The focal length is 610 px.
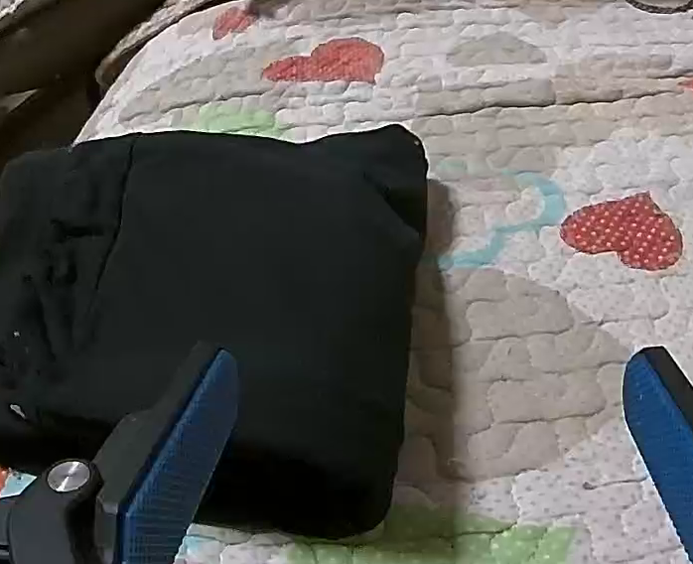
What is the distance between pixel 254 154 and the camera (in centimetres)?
26.7

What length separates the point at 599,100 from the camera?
1.186 feet

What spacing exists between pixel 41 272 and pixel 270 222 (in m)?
0.10

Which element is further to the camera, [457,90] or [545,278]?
[457,90]

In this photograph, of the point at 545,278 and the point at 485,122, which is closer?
the point at 545,278

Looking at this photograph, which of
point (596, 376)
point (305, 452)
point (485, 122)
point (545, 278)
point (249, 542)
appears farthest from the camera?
point (485, 122)

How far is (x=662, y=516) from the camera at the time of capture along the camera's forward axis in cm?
18.5

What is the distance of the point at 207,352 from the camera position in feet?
0.38

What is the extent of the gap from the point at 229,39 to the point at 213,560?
41.8cm

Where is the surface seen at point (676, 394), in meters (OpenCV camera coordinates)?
(0.056, 0.021, 0.094)

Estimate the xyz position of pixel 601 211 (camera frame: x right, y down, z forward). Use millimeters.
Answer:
(133, -35, 300)

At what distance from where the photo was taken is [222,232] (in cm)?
23.6

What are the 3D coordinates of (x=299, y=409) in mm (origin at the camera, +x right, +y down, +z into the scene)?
(-15, 38, 180)

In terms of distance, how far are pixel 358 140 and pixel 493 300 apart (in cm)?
10.7

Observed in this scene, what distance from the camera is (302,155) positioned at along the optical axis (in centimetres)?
27.5

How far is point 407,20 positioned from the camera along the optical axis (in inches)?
18.13

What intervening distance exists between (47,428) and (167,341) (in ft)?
0.20

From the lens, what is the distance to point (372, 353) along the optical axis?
0.667ft

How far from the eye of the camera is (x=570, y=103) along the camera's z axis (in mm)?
365

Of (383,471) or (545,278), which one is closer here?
(383,471)

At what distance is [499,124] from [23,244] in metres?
0.28

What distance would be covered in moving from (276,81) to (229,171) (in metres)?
0.18

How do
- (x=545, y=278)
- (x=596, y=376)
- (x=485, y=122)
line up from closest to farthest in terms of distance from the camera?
(x=596, y=376)
(x=545, y=278)
(x=485, y=122)
